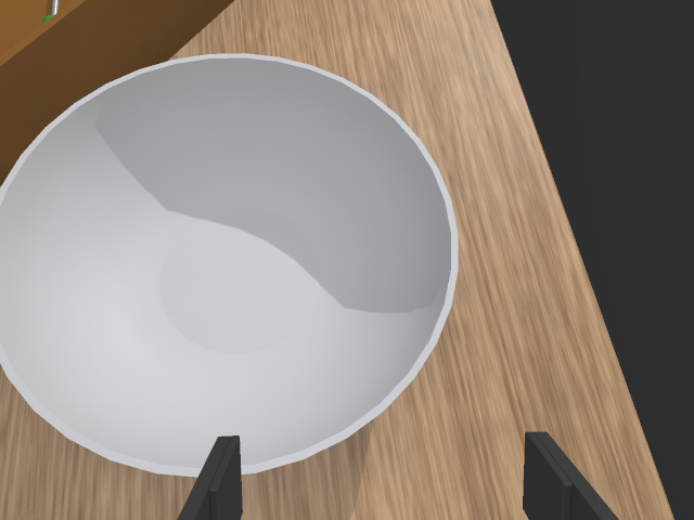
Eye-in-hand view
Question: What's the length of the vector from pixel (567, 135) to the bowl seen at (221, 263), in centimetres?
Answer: I'd say 59.3 cm.

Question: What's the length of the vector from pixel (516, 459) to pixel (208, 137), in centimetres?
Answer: I'd say 22.2 cm.

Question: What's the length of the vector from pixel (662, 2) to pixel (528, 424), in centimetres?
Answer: I'd say 47.8 cm.

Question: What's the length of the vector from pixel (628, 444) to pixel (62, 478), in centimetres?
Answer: I'd say 25.8 cm.

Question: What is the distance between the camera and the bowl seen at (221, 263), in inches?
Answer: Its depth is about 11.2 in.

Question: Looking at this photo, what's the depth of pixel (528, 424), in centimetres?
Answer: It's 26.5 cm away.

